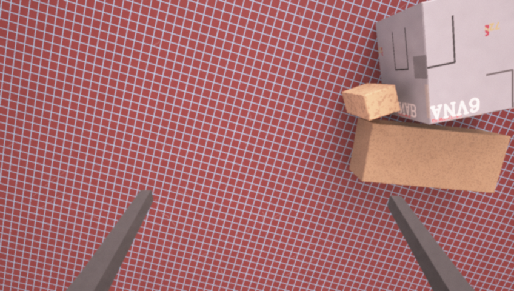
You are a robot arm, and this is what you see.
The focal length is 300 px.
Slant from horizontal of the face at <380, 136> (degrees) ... 0°
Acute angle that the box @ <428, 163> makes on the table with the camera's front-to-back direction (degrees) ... 81°
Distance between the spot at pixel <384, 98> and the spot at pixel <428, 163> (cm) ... 9 centimetres
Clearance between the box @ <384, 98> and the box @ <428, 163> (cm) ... 1 centimetre
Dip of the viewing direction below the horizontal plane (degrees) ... 77°
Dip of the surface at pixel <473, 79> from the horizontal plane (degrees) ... 0°
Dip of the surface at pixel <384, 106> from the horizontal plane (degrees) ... 0°
